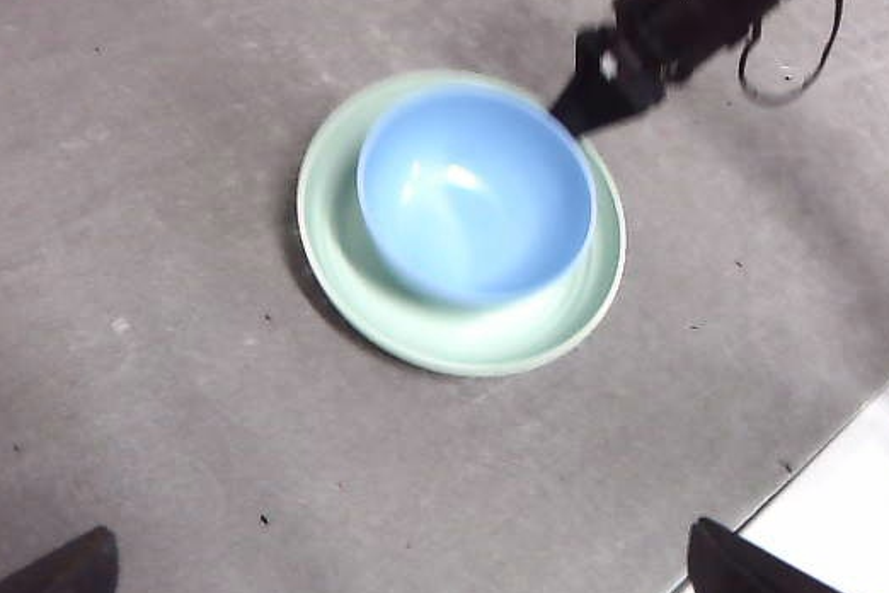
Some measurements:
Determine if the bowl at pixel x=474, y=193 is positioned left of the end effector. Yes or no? no
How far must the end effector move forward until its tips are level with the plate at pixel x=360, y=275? 35.0 centimetres
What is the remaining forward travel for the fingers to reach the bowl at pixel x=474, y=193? 41.6 centimetres
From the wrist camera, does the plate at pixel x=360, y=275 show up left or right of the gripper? left
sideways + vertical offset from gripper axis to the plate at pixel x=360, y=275 2.9 centimetres to the left, 4.5 centimetres down
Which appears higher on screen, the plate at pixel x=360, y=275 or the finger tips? the plate at pixel x=360, y=275
